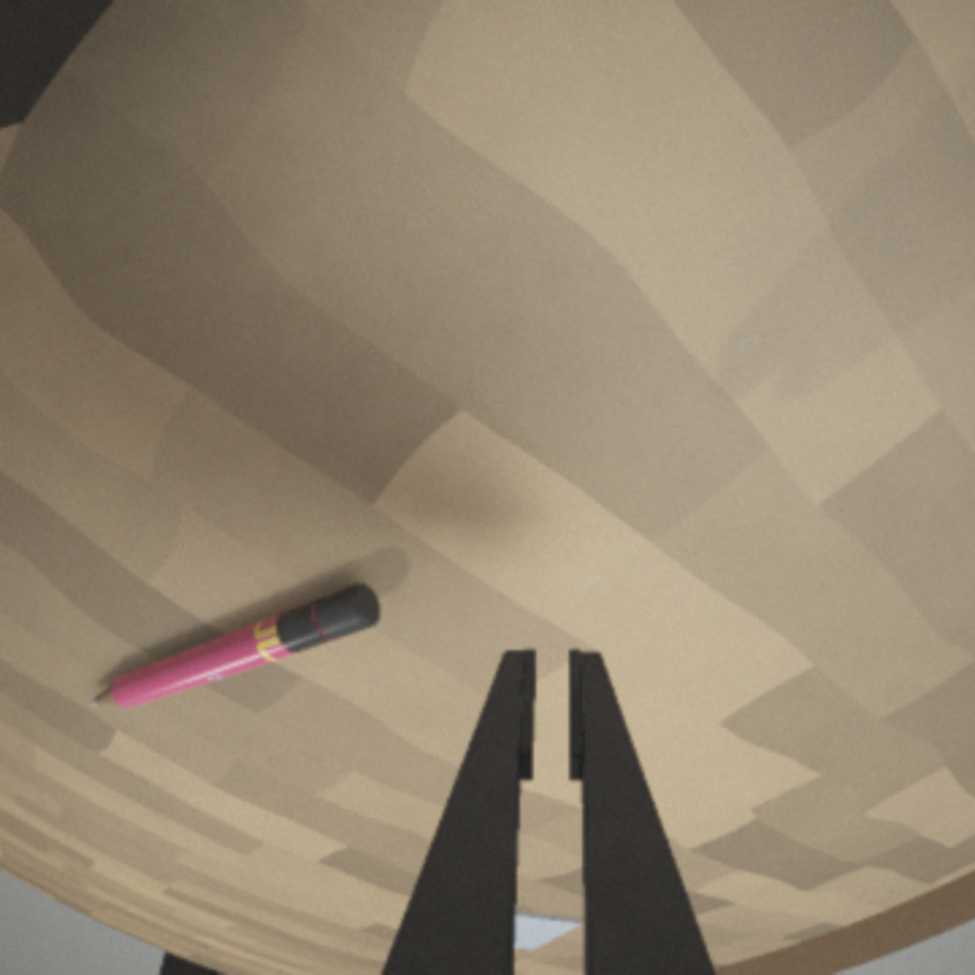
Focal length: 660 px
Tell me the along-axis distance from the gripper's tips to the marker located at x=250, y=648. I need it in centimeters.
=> 2.6 centimeters
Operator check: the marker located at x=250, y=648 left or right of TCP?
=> left
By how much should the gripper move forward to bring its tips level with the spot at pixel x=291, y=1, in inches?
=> 1.1 inches
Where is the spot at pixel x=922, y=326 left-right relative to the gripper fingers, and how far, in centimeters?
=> right by 7.4 centimeters
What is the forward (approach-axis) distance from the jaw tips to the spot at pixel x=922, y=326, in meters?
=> 0.032 meters
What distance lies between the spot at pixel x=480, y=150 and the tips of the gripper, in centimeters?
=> 9.2 centimeters
